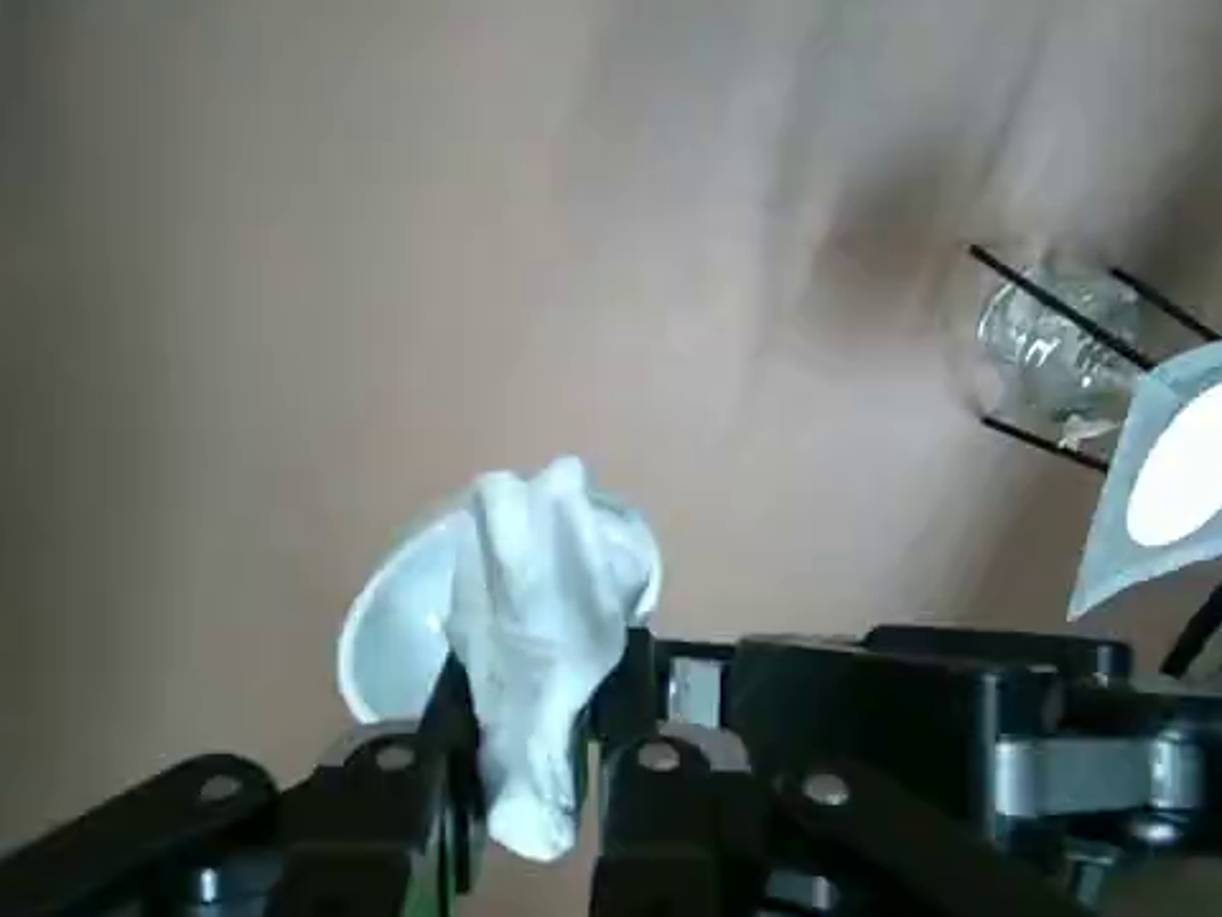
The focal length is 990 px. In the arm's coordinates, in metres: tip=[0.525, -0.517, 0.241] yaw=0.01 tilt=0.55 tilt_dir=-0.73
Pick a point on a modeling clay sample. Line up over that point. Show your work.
Modeling clay sample: at (535, 632)
Where the gripper would land: (316, 219)
Offset right in the picture ≈ -0.007 m (as if seen from straight overhead; perspective puts the point's pixel right of the landing spot)
Offset up in the picture ≈ 0.022 m (as if seen from straight overhead; perspective puts the point's pixel below the landing spot)
Picture right, in the arm's axes = (cos(yaw), sin(yaw)) = (cos(0.01), sin(0.01)) = (1.000, 0.010)
Picture up, in the arm's axes = (-sin(yaw), cos(yaw)) = (-0.010, 1.000)
Move = offset right × picture right + offset up × picture up = -0.007 × (1.000, 0.010) + 0.022 × (-0.010, 1.000) = (-0.007, 0.022) m
New position = tip + move = (0.525, -0.517) + (-0.007, 0.022) = (0.518, -0.495) m
Length of the move = √((-0.007)² + 0.022²) = 0.023 m
Lined up already (within 0.02 m)? 0.023 ≥ 0.02, so no
